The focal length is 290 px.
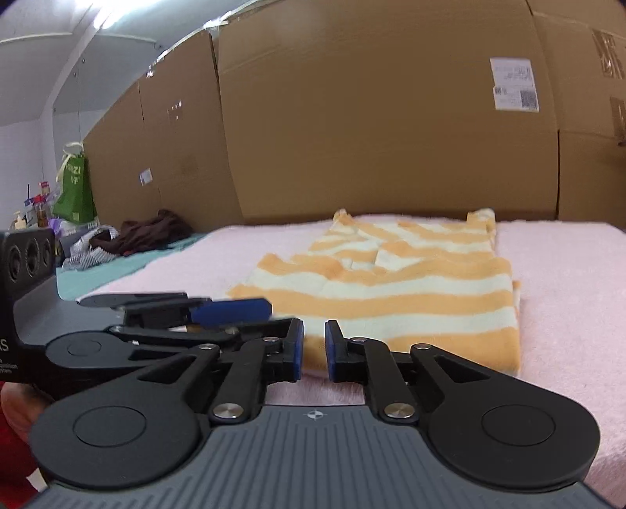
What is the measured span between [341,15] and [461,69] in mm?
226

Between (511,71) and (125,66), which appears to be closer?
(511,71)

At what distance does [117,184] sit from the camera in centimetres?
84.2

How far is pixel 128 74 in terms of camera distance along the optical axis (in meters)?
1.34

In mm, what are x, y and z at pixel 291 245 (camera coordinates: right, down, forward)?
(-38, -20, 419)

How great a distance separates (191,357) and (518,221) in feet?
1.64

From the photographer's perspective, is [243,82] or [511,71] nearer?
[511,71]

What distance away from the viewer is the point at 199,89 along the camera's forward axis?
1.823ft

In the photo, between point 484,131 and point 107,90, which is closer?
point 484,131

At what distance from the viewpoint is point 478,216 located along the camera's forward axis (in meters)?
0.36

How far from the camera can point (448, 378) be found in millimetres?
68

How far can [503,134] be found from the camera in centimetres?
35.8

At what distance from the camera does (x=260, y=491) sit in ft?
0.12

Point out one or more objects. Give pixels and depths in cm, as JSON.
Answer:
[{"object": "teal sheet", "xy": [117, 270], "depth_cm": 50.3}, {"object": "dark brown garment", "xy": [155, 229], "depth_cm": 62.6}]

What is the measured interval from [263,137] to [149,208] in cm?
50.1

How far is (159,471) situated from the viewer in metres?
0.04

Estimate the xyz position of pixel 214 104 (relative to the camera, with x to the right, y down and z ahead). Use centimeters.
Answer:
(-22.7, -34.2, 55.2)

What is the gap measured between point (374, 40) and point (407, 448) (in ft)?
1.72
